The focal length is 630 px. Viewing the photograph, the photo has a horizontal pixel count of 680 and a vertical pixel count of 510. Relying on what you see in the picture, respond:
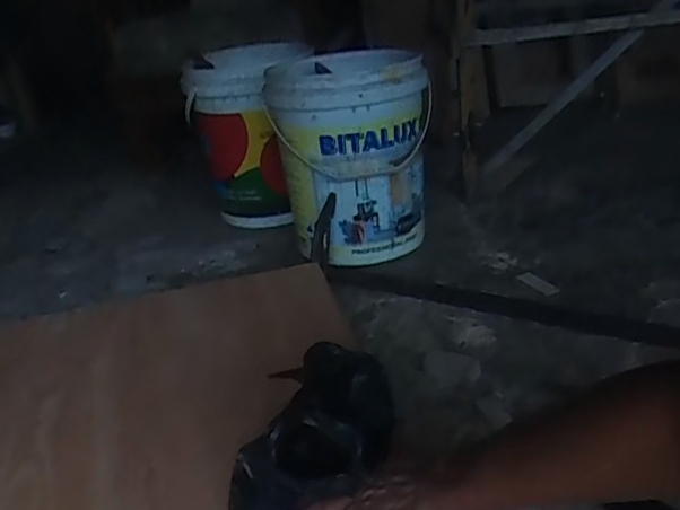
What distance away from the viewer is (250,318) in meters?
0.946

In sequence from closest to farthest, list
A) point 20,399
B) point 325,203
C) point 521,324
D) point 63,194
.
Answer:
point 20,399 → point 521,324 → point 325,203 → point 63,194

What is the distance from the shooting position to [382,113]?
1.075 m

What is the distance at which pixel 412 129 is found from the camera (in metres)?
1.133

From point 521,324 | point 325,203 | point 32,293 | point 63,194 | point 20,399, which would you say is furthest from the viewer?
point 63,194

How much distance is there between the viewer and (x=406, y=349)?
951 mm

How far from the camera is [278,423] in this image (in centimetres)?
52.3

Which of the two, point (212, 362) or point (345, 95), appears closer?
point (212, 362)

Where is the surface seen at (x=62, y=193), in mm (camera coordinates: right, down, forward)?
(-800, -178, 1825)

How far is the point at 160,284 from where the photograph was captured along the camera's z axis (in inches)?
49.88

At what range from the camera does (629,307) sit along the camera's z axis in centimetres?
100.5

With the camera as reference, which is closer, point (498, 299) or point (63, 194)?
point (498, 299)

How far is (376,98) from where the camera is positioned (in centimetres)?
104.9

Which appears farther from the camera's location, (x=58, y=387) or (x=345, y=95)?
(x=345, y=95)

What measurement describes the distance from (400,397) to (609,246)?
57.5cm

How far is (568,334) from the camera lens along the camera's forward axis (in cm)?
93.5

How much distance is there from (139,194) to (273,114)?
0.685m

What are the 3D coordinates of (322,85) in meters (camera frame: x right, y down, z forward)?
(-0.028, -0.276, 1.029)

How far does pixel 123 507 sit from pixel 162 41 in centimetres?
124.8

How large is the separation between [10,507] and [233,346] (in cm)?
32.6

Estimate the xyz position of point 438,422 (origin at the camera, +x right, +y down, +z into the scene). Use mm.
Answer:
(129, 219, 827)

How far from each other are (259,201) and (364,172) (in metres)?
0.354

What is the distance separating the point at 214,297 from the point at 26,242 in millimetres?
804
